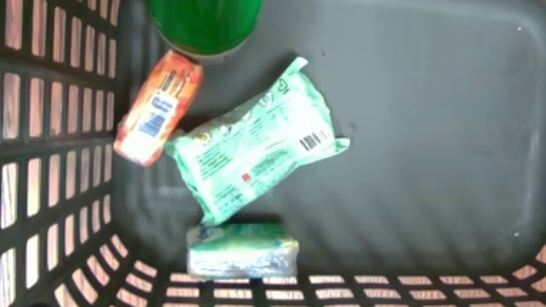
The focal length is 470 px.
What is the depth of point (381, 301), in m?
0.326
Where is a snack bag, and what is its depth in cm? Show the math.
Location: (168, 91)
Opposite edges: (137, 96), (178, 120)
Apparent size = √((178 − 137)² + (120 − 96)²) = 48 px
Physical size ≈ 2.9 cm
Distance from the camera = focal length × physical size ÷ apparent size = 470 × 2.9 ÷ 48 = 28.4 cm
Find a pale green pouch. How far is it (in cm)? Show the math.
Location: (248, 148)
Opposite edges: (186, 183), (323, 102)
Apparent size = √((323 − 186)² + (183 − 102)²) = 159 px
Physical size ≈ 11.6 cm
Distance from the camera = focal length × physical size ÷ apparent size = 470 × 11.6 ÷ 159 = 34.3 cm
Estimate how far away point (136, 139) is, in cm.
29.3
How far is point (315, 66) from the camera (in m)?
0.361
